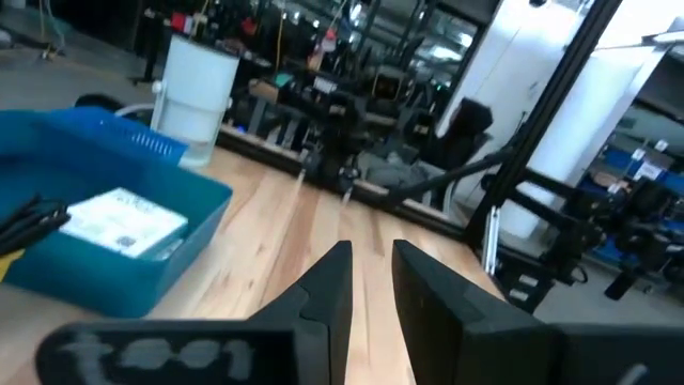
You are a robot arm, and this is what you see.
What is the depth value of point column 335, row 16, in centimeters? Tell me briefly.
Point column 335, row 16 has a depth from the camera of 350.5 cm.
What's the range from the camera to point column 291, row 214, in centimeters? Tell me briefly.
From the lens, point column 291, row 214 is about 58.1 cm away.
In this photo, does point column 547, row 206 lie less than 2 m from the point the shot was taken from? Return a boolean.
true
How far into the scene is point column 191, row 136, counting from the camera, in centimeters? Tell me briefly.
Relative to the camera, point column 191, row 136 sits at a depth of 57.1 cm.
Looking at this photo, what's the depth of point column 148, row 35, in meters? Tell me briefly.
In camera coordinates, point column 148, row 35 has a depth of 4.108 m.
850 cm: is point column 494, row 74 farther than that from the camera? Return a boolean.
false
